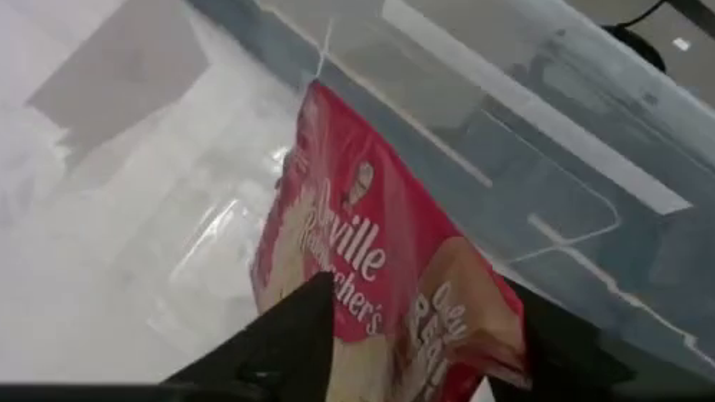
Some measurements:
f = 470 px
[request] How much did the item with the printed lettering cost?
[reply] Can't tell from a photo.
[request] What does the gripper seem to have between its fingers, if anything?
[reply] It seems to be gripping a red and tan snack bag with white lettering.
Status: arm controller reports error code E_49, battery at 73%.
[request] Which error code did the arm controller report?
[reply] The arm controller reported error code E_49.
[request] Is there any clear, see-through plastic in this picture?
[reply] Yes, there is.
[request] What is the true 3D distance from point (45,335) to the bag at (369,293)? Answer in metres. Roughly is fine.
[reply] About 0.21 m.
